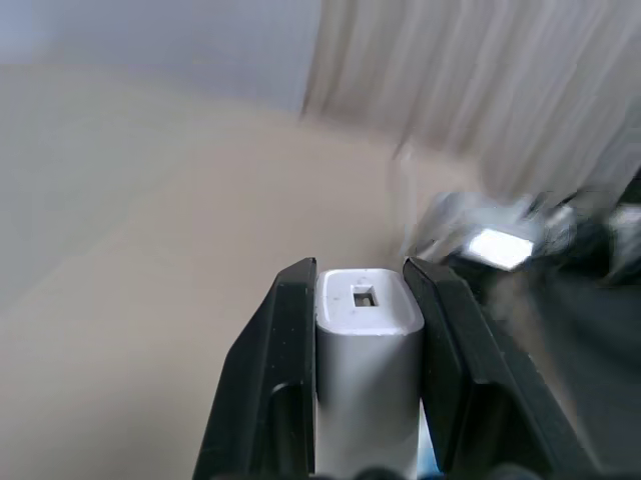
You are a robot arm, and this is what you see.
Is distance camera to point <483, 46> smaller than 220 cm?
Yes
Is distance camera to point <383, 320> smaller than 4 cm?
No
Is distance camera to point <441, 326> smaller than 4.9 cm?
No
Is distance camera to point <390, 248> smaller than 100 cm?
Yes
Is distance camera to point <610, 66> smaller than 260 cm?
Yes
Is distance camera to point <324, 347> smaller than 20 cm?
Yes
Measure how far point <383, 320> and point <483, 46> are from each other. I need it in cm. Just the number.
120.7
